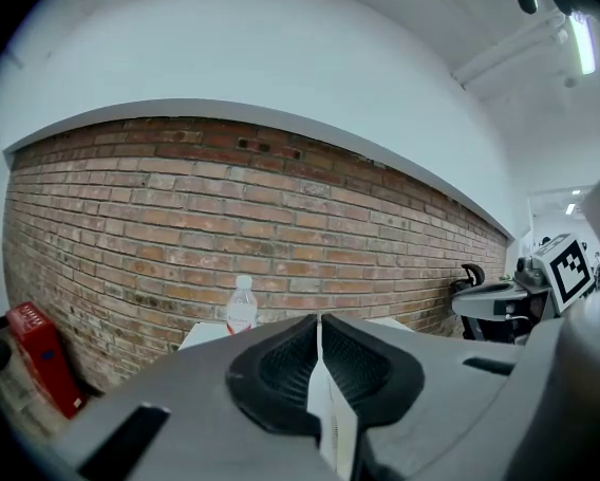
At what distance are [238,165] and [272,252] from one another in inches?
12.59

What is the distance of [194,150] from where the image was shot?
472mm

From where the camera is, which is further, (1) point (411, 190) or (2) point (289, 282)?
(1) point (411, 190)

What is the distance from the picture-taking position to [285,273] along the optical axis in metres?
0.547

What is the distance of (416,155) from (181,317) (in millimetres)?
1080

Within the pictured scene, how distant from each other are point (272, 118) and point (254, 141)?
114 mm

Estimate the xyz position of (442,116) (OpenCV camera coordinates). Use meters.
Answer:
(0.747, -0.676, 0.528)

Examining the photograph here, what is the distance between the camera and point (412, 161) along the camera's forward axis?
0.497 m

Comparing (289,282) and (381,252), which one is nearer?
(289,282)

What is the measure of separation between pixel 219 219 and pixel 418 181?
94.8cm

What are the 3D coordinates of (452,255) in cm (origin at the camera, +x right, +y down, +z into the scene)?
(99.6, 10.3, 77.9)

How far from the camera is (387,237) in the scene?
64.2 cm

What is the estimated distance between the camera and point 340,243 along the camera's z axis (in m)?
0.592

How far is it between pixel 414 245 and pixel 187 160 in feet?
3.409

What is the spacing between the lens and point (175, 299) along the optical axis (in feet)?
1.534

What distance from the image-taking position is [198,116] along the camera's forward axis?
1.513ft

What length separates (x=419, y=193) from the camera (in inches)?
27.19

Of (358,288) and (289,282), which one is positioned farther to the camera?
(358,288)

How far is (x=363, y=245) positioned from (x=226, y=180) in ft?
1.858

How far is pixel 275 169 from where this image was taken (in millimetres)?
534

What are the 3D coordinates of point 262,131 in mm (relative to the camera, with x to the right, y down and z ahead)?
(-145, -399, 518)
